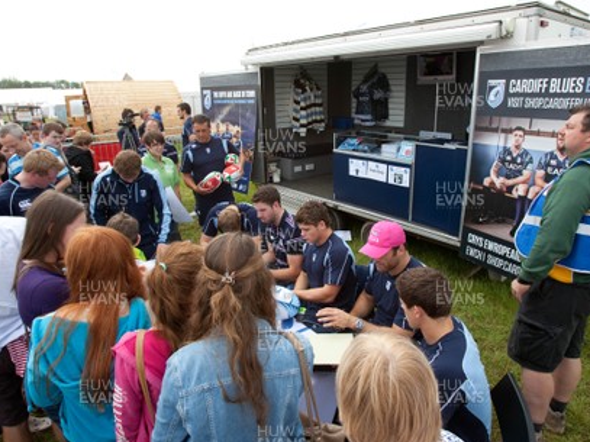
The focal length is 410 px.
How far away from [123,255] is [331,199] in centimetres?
494

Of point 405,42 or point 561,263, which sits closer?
point 561,263

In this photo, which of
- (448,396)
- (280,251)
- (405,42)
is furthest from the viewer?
(405,42)

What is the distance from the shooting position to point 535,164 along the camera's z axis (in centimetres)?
359

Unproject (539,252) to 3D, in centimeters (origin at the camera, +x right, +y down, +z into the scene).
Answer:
(131, 17, 220)

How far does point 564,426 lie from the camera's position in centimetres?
280

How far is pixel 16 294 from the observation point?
1868mm

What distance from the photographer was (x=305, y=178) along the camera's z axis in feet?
26.9

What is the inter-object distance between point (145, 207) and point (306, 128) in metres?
4.85

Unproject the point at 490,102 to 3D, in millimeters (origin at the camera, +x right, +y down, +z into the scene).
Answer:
(1850, -1128, 3857)

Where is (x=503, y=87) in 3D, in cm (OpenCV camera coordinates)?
(190, -122, 372)

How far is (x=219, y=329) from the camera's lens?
1.22m

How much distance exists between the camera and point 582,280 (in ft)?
7.40

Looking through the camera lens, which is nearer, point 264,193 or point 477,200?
point 264,193

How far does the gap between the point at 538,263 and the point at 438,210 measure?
101 inches

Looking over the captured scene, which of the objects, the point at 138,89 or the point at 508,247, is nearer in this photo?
the point at 508,247

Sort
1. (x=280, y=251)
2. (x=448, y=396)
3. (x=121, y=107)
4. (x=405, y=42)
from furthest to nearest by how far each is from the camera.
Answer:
(x=121, y=107) > (x=405, y=42) > (x=280, y=251) > (x=448, y=396)

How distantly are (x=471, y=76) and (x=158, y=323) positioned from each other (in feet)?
21.8

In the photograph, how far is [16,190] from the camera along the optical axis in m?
3.47

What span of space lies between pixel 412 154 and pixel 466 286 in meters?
1.65

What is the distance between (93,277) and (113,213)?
2489 millimetres

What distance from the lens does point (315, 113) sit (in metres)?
8.14

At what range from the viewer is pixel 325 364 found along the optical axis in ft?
6.98
